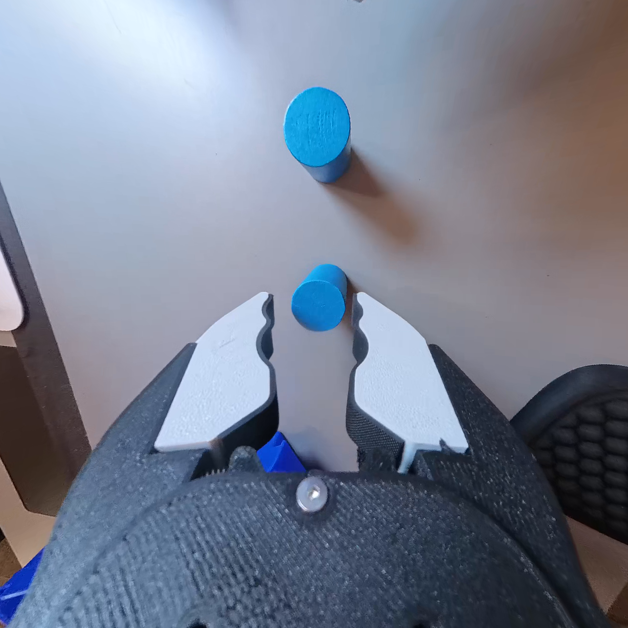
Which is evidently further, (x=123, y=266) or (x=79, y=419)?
(x=79, y=419)

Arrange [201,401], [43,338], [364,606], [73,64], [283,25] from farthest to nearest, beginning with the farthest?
[43,338] > [73,64] > [283,25] > [201,401] > [364,606]

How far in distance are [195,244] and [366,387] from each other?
0.181 meters

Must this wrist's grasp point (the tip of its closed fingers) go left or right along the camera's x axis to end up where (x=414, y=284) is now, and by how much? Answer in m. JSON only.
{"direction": "right", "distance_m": 0.073}

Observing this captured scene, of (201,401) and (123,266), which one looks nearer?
(201,401)

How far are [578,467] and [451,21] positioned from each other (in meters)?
0.303

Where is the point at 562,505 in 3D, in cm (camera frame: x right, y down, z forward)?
(19.6, 15.1, 20.8)

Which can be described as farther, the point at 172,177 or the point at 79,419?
the point at 79,419

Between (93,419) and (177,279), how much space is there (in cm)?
20.1

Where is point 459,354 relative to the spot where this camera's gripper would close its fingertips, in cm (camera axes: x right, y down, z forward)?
(11.2, 3.9, 5.7)

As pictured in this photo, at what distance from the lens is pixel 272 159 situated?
17.6cm

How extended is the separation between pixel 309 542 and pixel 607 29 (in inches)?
9.95

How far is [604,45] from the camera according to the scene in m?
0.136

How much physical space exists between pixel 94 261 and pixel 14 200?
7.4 cm

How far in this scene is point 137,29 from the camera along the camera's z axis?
0.530ft

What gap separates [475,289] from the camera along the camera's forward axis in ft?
0.606

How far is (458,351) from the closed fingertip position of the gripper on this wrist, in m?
0.130

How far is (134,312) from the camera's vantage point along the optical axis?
0.230 metres

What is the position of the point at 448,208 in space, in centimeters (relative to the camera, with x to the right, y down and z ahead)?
(8.7, -6.8, 17.1)

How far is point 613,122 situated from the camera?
0.477ft

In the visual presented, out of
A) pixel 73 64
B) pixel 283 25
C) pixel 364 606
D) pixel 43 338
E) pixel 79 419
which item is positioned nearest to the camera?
pixel 364 606

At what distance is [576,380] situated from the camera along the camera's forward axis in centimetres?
18.6

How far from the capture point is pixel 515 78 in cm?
14.5

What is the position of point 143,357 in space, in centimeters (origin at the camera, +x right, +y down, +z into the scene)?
(-15.8, 4.0, 24.5)

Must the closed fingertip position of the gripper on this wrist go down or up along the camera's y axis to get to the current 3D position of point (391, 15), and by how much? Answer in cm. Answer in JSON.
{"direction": "up", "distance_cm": 15.4}

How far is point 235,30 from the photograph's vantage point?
0.155m

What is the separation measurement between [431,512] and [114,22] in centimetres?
28.3
